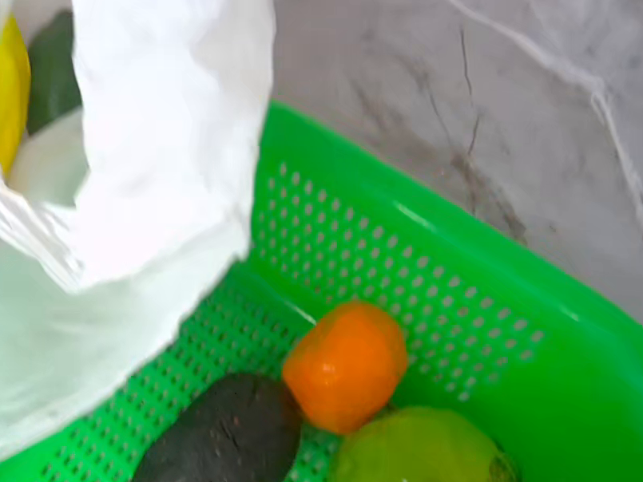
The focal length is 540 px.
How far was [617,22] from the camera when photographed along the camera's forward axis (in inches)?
17.55

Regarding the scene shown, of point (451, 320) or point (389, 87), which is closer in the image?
point (451, 320)

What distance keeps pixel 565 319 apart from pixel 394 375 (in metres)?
0.068

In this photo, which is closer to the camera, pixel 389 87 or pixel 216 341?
pixel 216 341

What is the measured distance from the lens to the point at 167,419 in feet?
0.909

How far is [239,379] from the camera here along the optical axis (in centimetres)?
25.0

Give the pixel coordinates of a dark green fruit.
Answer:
(53, 68)

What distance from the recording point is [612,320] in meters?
0.245

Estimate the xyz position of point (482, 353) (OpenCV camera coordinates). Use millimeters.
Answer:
(68, 49, 274)

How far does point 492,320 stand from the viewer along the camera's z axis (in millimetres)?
261

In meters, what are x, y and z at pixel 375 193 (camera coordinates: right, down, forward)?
(0.019, -0.018, 0.254)

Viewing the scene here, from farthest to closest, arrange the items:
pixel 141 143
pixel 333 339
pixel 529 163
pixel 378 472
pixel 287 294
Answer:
1. pixel 529 163
2. pixel 287 294
3. pixel 333 339
4. pixel 378 472
5. pixel 141 143

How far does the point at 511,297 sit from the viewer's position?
0.826 ft

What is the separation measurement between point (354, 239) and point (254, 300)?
0.077 m

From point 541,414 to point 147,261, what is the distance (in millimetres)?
206

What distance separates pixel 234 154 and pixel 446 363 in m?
0.204

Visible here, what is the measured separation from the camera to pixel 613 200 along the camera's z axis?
389 mm

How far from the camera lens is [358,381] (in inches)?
10.19

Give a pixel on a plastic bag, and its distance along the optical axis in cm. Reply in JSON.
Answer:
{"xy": [162, 47], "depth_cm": 11.8}
